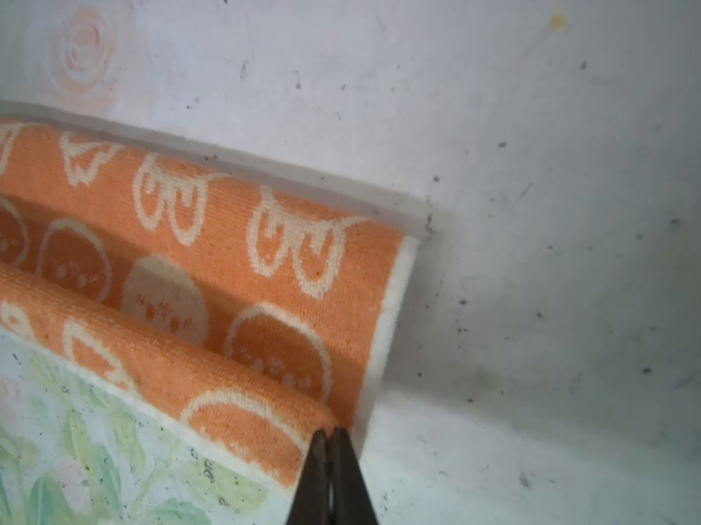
(1) How far into the scene is point (499,405), counting from the camera?
(a) 30.8 cm
(b) 11.2 cm
(c) 18.6 cm
(d) 51.1 cm
Solution: b
(2) If you stretched a string from point (324,488) straight to point (476,77), how long would it be?
(a) 12.5 cm
(b) 7.2 cm
Solution: a
(3) I need to know which of point (584,137) and point (324,488) is farther from the camera.
(a) point (584,137)
(b) point (324,488)
Solution: a
(4) Estimate, in the real 3D scene, the distance from point (584,137) to point (245,103).
(a) 19.2 cm
(b) 8.3 cm
(c) 12.6 cm
Solution: c
(5) Estimate the distance between the camera and point (100,20).
(a) 49.4 cm
(b) 26.7 cm
(c) 14.5 cm
(d) 7.8 cm
Solution: c
